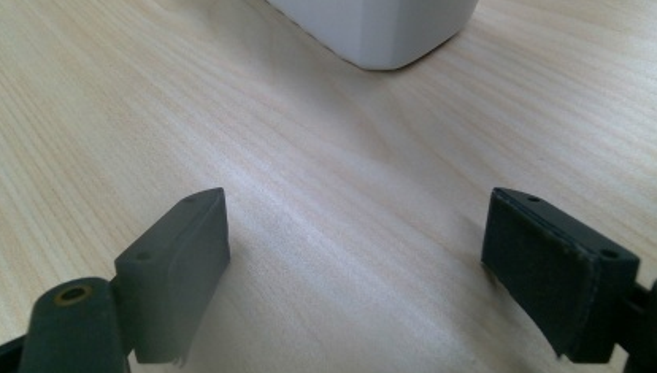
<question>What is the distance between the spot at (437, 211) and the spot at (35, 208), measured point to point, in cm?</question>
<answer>13.2 cm</answer>
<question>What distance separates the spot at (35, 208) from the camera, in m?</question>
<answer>0.113 m</answer>
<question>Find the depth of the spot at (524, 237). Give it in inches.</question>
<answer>2.9 in</answer>
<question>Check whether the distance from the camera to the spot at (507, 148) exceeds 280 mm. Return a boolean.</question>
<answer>false</answer>
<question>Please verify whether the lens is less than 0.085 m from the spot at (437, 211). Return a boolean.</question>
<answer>false</answer>
